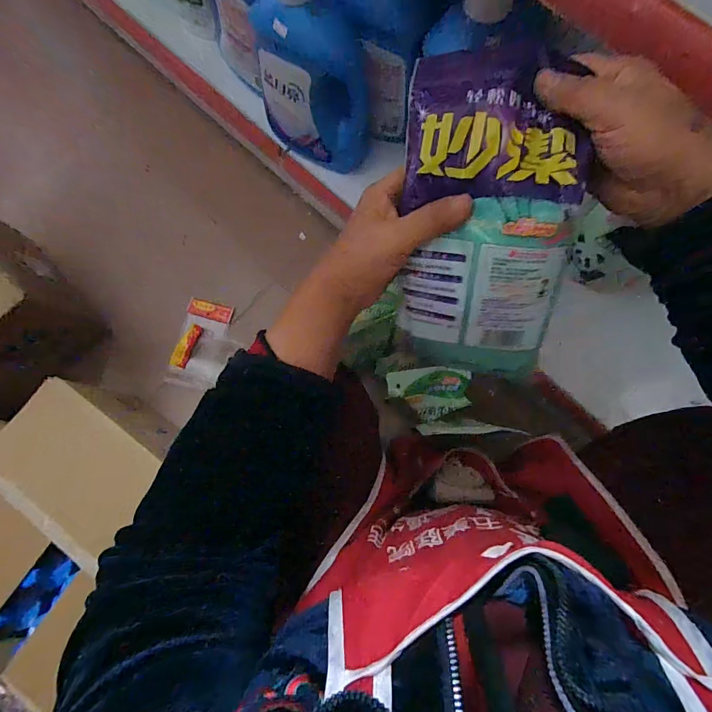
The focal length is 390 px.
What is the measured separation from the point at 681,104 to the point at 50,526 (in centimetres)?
77.0

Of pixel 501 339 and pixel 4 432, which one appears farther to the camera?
pixel 4 432

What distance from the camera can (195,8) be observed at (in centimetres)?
74.5

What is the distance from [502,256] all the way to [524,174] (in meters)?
0.052

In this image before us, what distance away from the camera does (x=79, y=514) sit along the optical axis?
55.2cm

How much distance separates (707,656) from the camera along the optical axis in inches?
7.09

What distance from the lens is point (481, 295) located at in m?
0.289

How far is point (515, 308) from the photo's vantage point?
291mm

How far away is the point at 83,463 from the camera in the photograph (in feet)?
1.848

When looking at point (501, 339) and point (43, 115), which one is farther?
point (43, 115)

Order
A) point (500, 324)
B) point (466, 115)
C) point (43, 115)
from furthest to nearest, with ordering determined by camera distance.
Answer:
1. point (43, 115)
2. point (500, 324)
3. point (466, 115)

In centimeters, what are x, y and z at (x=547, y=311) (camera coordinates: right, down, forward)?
(14.6, -3.4, 29.7)

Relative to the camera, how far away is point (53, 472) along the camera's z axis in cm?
54.0

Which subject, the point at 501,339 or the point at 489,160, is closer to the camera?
the point at 489,160

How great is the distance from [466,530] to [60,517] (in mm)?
545

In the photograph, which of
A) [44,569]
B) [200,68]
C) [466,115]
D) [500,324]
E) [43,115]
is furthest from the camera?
[43,115]

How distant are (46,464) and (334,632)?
53.7 cm

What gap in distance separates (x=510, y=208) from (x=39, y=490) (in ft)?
2.161

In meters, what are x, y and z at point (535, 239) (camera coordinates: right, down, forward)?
(0.119, -0.077, 0.259)

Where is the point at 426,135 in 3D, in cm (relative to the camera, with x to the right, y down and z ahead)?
(4.8, -14.8, 26.2)

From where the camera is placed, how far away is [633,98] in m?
0.219

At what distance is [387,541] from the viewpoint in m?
0.355

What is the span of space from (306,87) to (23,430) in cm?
65.4
